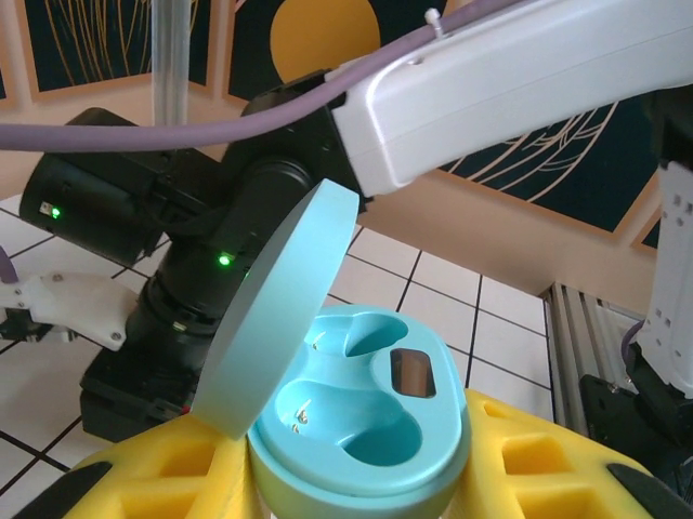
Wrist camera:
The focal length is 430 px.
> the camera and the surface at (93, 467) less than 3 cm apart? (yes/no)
No.
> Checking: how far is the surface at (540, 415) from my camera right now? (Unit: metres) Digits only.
0.460
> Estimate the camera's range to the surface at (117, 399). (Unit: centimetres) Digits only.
24.8
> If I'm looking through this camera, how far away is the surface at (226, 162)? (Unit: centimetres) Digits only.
20.3
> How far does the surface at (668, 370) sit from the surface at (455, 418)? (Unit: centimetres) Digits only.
37.4
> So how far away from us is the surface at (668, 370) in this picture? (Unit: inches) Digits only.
13.6
